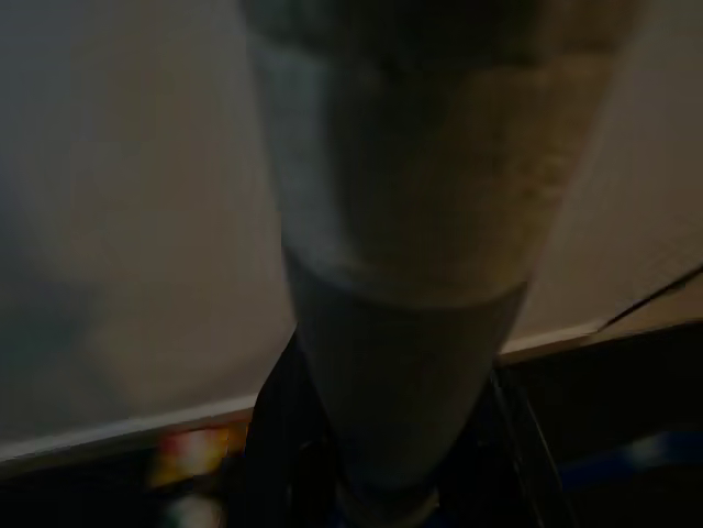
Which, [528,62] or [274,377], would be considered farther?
[274,377]

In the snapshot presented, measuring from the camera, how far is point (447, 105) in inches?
1.91

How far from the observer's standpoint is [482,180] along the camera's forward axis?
54 mm

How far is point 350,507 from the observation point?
78mm

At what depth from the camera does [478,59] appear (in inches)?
1.90

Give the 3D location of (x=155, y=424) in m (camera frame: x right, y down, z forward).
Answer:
(-0.200, 0.159, 0.444)

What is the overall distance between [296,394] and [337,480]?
0.017 m

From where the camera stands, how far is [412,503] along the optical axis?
0.076 meters

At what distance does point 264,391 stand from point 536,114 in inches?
2.31

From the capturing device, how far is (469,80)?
0.049m

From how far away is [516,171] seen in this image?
0.194ft

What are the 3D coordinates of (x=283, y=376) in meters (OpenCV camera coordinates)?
(-0.012, 0.018, 0.073)

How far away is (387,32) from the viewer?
1.82 inches

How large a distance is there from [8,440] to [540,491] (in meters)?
0.462

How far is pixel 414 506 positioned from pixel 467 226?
5.1 cm

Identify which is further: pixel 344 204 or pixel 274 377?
pixel 274 377

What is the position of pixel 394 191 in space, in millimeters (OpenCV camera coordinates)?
(5, -8, 51)

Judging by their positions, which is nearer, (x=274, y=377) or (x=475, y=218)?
(x=475, y=218)

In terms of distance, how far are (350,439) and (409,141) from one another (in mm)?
46

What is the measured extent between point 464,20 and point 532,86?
15mm

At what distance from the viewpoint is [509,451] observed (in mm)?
66
